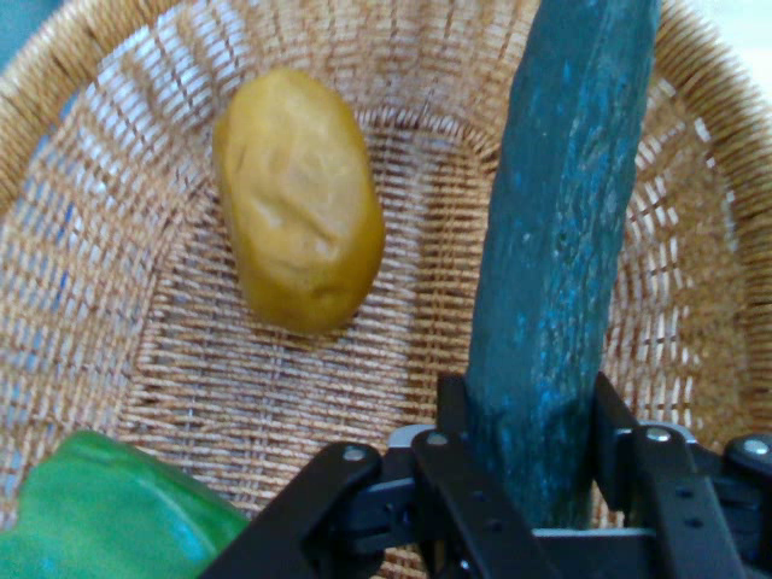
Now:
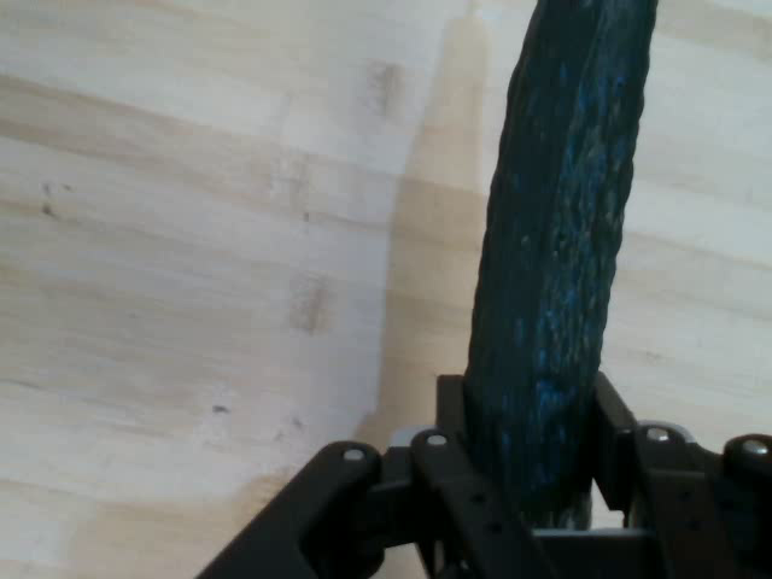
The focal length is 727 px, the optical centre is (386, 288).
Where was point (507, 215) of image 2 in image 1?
moved
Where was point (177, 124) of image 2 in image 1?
out of view
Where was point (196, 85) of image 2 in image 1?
out of view
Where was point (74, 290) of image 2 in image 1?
out of view
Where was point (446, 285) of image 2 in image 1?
out of view
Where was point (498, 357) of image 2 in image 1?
moved
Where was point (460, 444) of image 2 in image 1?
on the gripper
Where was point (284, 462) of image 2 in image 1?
out of view
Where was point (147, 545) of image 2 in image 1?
out of view
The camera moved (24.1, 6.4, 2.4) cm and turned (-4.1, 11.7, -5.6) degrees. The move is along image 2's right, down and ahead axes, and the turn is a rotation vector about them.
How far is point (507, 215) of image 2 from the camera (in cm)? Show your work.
In image 1: it moved, so can't triangulate
Depth by eye ≈ 15.9 cm
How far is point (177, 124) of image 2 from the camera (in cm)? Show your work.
In image 1: out of view, so can't triangulate
Depth by eye ≈ 28.8 cm
